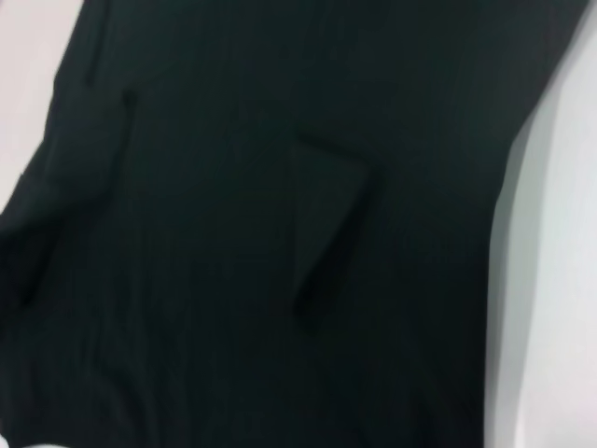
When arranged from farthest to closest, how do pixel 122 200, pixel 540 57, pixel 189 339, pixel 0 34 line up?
1. pixel 0 34
2. pixel 122 200
3. pixel 189 339
4. pixel 540 57

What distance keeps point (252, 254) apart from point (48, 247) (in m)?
0.23

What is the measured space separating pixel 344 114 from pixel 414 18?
0.06m

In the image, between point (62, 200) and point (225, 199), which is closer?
point (225, 199)

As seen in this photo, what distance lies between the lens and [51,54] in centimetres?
56.8

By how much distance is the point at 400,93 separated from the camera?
0.28 meters

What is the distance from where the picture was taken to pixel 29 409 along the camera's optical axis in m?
0.42

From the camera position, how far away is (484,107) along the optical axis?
255 millimetres

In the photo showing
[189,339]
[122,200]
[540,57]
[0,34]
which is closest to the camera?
[540,57]

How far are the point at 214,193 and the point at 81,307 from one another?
142 millimetres

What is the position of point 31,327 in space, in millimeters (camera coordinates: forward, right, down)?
(447, -214, 80)

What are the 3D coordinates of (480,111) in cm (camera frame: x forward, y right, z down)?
(25.6, 7.9, -5.1)

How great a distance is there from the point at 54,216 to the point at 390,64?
11.91 inches

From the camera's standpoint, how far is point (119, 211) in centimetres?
41.5

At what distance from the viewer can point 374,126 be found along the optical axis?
29.0 centimetres

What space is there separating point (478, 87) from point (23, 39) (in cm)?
55.6

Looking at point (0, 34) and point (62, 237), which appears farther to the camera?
point (0, 34)

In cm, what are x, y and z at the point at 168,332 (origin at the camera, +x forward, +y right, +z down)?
(34.5, -8.3, 6.5)

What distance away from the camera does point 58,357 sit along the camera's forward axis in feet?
1.35

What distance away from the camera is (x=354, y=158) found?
0.29 m

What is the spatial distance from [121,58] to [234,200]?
203 mm

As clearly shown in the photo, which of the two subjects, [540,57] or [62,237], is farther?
[62,237]

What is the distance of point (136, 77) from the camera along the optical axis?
44.3cm
